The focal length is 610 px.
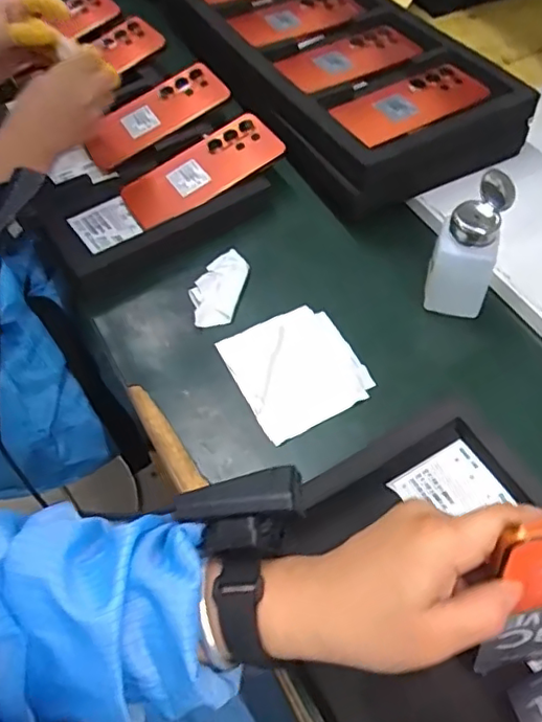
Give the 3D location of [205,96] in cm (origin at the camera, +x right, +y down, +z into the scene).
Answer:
(-6.6, -27.0, 64.1)

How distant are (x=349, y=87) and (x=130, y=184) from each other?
24.2cm

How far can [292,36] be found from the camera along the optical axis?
667 mm

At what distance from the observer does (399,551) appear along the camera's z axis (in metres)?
0.286

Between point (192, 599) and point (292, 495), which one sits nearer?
point (192, 599)

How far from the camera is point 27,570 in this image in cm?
30.6

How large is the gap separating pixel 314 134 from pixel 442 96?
0.448ft

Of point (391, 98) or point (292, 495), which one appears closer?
point (292, 495)

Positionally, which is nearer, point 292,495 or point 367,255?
point 292,495

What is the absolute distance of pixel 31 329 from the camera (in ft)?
2.112

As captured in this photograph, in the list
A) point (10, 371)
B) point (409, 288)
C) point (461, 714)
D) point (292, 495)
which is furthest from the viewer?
point (10, 371)

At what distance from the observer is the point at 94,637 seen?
29.5cm

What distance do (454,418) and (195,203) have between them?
0.319 metres

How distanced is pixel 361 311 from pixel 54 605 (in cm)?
36.7

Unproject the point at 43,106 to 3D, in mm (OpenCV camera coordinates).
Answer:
(-185, -207, 514)

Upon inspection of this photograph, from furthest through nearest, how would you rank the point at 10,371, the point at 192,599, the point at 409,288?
the point at 10,371 → the point at 409,288 → the point at 192,599

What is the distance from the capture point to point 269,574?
31.8 cm

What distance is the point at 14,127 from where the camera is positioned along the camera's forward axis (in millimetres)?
521

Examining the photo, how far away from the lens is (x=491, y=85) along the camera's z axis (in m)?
0.595

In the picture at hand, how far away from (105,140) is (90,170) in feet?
0.108

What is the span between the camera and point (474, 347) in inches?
21.42

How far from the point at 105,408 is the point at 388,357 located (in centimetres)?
38.7

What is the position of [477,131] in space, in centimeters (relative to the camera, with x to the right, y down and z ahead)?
(19.5, -21.6, 58.0)
